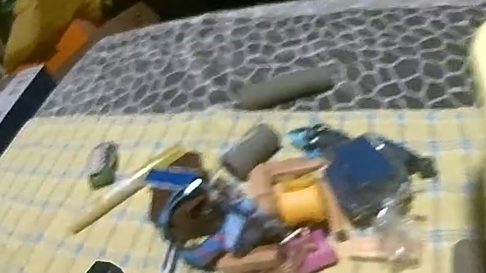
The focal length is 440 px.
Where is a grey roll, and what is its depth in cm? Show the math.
Position in the image: (258, 144)
Edges: (229, 171), (274, 131)
Size in the image = √((274 − 229)² + (171 − 131)²) = 60 px
Real size ≈ 5.6 cm
Distance = focal length × real size ÷ size in the image = 440 × 5.6 ÷ 60 = 41.1 cm
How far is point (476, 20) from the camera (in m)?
0.527
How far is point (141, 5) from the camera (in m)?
1.195
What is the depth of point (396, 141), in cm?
39.0
